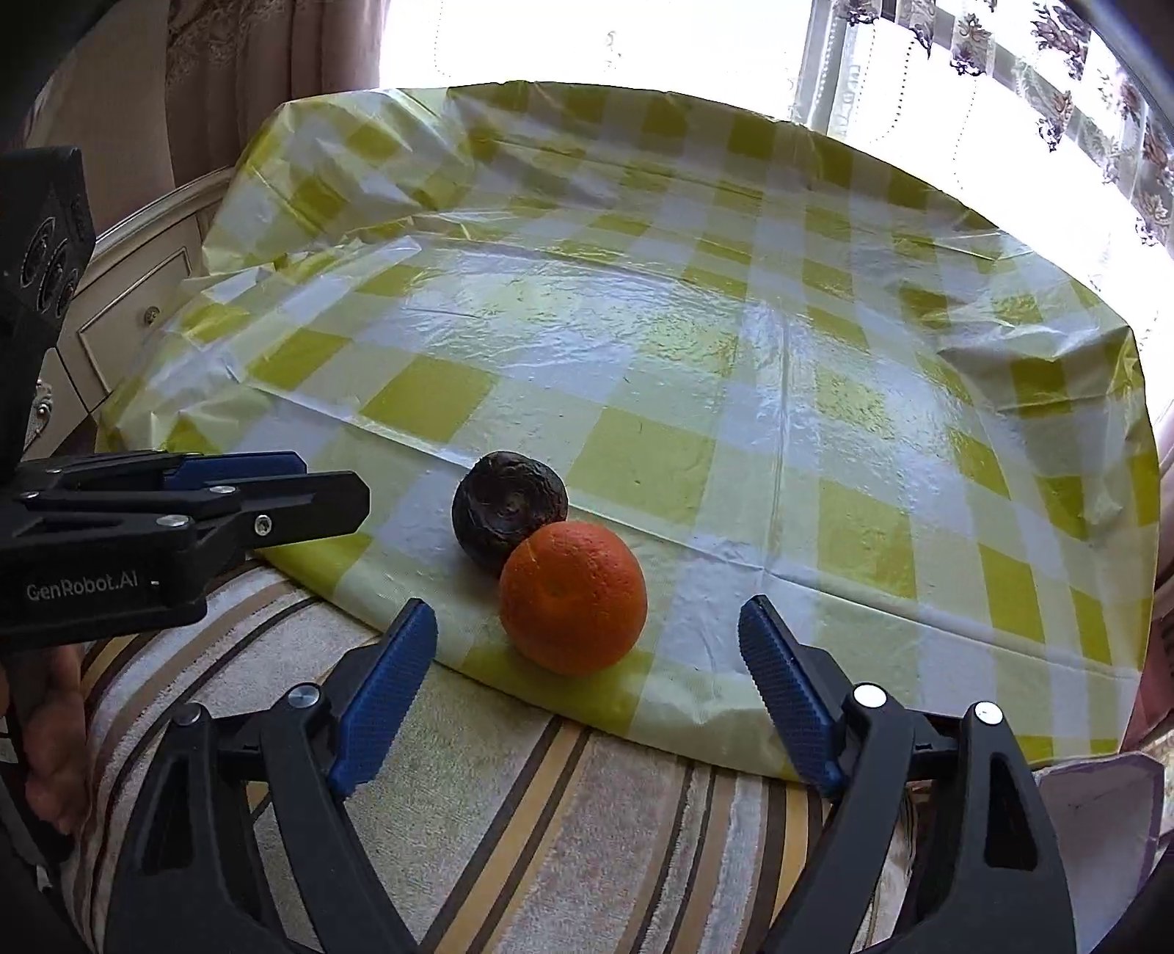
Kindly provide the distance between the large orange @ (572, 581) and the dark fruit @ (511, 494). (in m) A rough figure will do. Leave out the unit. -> 0.05
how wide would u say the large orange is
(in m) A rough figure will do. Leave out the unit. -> 0.04
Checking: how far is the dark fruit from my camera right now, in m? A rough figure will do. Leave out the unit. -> 0.15
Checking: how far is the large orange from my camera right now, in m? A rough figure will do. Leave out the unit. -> 0.12
